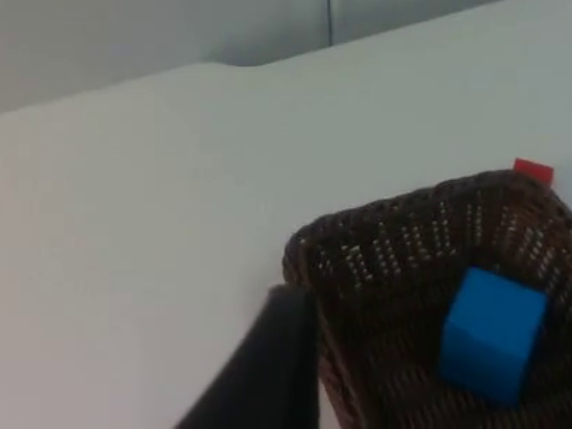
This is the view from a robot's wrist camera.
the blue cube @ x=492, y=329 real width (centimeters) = 5.0
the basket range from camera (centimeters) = 58.6
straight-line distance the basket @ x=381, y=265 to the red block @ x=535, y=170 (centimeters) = 15.0
